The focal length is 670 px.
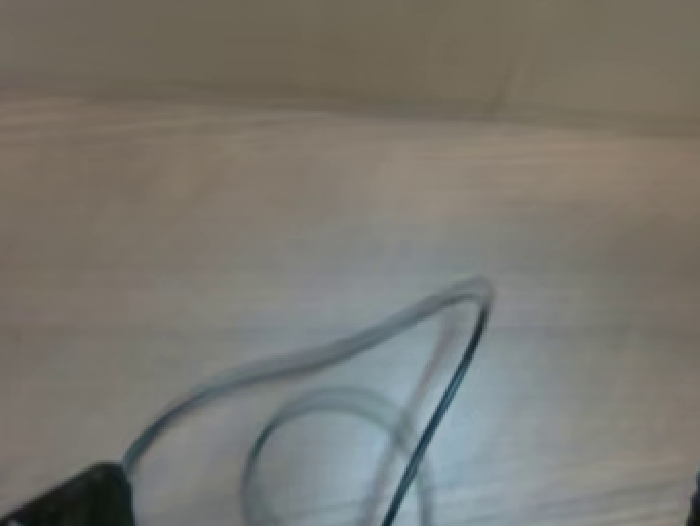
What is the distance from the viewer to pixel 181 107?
486mm

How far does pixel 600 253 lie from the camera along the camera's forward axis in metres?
0.462

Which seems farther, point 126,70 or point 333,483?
point 126,70

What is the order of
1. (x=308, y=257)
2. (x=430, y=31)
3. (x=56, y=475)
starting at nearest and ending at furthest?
(x=56, y=475) → (x=430, y=31) → (x=308, y=257)

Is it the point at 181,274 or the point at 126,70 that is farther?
the point at 126,70

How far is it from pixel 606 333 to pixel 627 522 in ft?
0.398

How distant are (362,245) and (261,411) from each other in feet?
0.416

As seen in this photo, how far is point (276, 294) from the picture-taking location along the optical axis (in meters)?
0.438

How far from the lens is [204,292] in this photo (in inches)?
17.16

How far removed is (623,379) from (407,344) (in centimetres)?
14.7

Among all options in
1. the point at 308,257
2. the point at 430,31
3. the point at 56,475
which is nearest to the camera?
the point at 56,475

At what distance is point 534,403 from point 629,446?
67mm

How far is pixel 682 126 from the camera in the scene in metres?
0.499

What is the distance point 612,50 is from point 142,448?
38.6cm

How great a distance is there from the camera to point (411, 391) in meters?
0.419

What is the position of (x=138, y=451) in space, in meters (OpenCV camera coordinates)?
(-0.121, 0.109, 0.400)

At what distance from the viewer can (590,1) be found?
0.389 m

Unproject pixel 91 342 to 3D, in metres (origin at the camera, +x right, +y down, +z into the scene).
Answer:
(-0.155, 0.048, 0.422)

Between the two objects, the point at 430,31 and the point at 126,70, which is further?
the point at 126,70

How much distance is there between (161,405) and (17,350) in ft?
0.302

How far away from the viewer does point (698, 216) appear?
18.77 inches

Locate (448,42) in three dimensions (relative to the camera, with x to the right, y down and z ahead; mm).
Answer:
(64, -142, 428)

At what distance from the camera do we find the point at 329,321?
43.3cm
